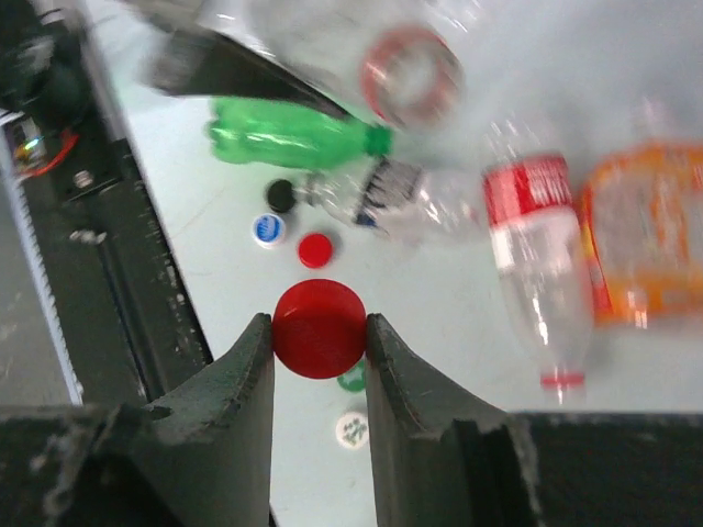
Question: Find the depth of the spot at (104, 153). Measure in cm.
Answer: Approx. 44.9 cm.

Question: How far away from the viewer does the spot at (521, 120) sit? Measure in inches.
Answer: Approx. 17.2 in.

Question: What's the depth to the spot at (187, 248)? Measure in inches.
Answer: Approx. 17.0 in.

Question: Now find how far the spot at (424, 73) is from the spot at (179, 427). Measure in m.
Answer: Approx. 0.128 m.

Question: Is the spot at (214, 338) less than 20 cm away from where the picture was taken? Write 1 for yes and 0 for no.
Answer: 0

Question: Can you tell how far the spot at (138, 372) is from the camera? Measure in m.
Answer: Approx. 0.409 m.

